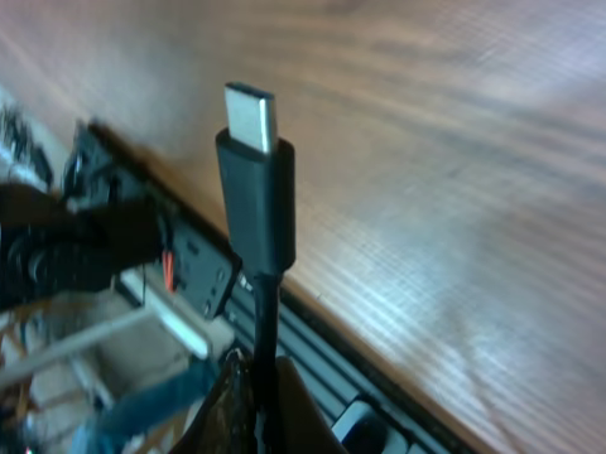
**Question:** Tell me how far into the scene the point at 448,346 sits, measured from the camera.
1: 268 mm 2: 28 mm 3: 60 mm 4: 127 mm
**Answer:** 1

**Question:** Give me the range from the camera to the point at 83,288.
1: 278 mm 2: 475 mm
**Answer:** 1

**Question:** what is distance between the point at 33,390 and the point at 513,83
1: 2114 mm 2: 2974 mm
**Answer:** 2

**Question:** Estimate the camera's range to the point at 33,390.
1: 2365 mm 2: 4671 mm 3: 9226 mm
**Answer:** 1

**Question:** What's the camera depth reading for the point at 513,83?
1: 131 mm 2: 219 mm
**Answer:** 2

